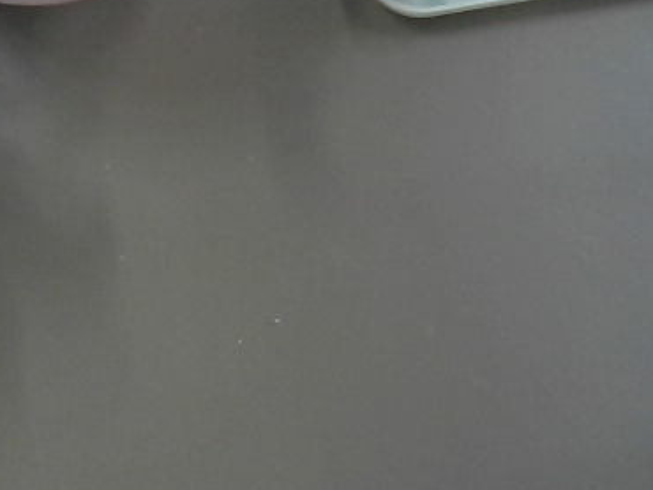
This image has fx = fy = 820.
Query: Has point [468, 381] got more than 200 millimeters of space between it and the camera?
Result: yes
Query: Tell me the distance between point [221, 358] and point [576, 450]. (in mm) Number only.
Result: 196
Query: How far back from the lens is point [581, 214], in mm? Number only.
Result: 466
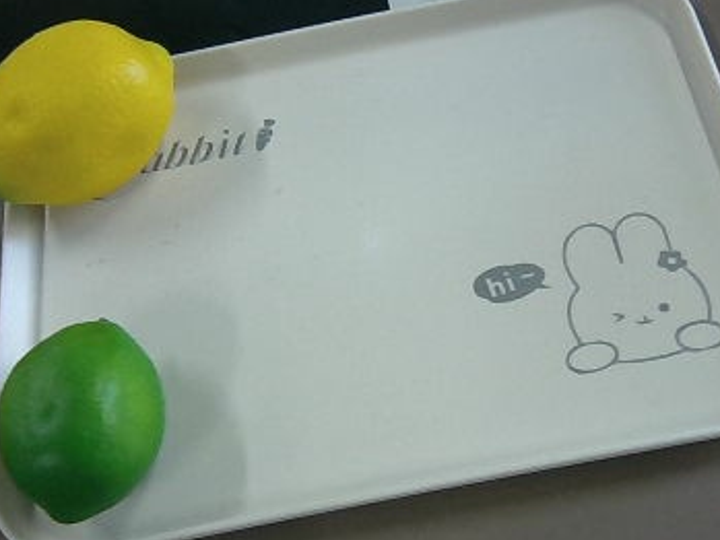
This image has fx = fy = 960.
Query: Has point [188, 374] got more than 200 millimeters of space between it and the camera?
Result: yes
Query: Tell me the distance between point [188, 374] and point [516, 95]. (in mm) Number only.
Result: 183
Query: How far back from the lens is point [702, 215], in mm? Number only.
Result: 372
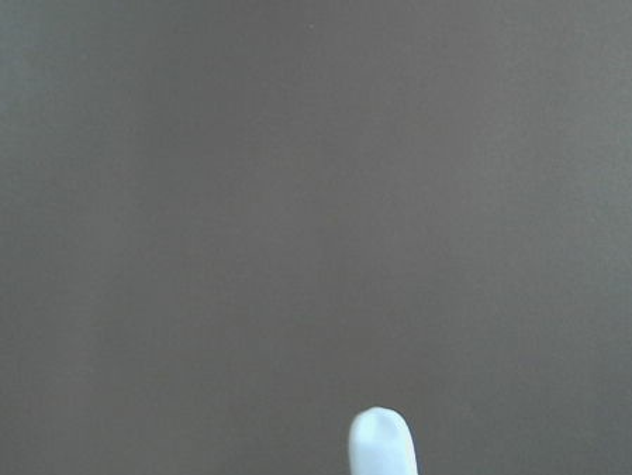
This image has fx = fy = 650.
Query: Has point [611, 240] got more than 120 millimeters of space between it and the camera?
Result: yes
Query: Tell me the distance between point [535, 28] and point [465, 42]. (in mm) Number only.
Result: 29
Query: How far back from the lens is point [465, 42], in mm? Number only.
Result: 286
